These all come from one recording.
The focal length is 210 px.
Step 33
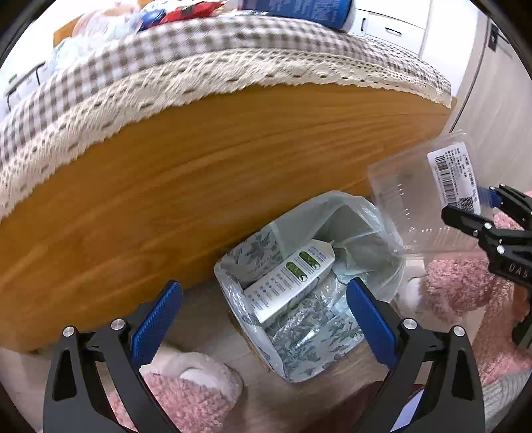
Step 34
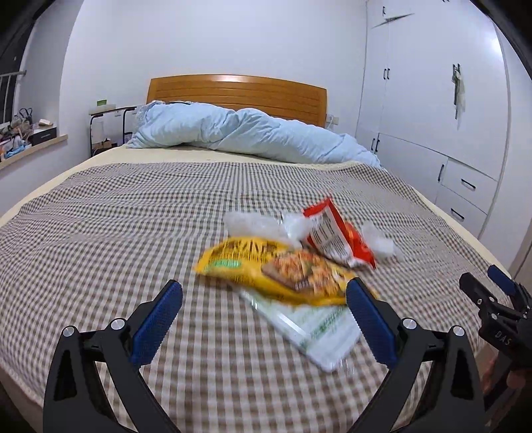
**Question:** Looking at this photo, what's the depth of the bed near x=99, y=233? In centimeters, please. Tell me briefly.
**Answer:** 27.4cm from the camera.

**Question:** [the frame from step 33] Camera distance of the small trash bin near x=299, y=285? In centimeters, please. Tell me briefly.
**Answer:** Close to 37.5cm.

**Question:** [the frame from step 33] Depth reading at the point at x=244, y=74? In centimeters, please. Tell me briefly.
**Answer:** Somewhere near 12.8cm.

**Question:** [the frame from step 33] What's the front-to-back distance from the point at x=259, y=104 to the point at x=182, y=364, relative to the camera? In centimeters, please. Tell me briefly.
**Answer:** Depth difference is 9.7cm.

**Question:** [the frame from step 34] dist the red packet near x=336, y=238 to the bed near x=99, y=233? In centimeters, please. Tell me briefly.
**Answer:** It's about 40.0cm.

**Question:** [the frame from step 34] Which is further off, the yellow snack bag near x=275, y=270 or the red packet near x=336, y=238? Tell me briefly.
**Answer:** The red packet is further away.

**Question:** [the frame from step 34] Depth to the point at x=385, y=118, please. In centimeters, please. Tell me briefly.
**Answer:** 145.7cm, roughly.

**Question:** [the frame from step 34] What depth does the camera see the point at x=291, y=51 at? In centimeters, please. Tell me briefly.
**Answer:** Close to 148.3cm.

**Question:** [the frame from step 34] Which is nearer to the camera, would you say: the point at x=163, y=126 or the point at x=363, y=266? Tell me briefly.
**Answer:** The point at x=363, y=266, it seems.

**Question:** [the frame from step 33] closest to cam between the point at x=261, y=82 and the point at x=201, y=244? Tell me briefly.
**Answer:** The point at x=261, y=82 is nearer.

